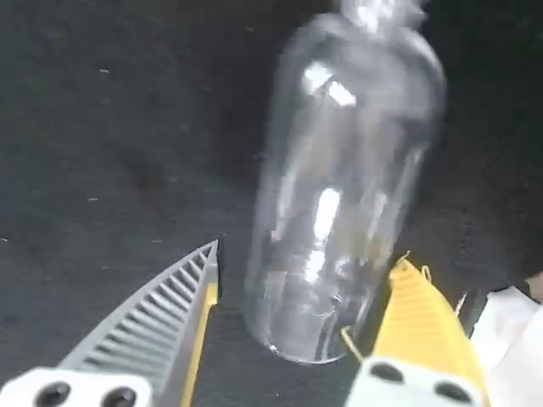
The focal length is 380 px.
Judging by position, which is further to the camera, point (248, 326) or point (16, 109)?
point (248, 326)

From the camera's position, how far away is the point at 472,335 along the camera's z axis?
15.7 centimetres

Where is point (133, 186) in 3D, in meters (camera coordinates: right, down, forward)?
(-0.048, -0.005, 0.147)

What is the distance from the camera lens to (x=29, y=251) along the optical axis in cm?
16.4

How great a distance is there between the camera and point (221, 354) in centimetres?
17.7

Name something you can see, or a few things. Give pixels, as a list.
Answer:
- clear bottle [344, 194]

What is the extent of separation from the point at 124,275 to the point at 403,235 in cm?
11.5

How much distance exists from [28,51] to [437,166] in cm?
14.4

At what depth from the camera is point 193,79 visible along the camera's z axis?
12.9 cm

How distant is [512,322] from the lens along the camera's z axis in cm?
15.2

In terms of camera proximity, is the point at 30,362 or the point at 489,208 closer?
the point at 489,208

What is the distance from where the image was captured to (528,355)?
0.150 m

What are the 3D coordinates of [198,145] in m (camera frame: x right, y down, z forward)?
(-0.022, -0.019, 0.138)

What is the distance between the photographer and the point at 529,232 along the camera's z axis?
139 mm

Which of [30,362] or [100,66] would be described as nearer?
[100,66]

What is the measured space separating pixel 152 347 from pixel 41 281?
0.109 m

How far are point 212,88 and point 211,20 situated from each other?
0.067 ft

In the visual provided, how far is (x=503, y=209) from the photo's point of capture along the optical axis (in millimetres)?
137
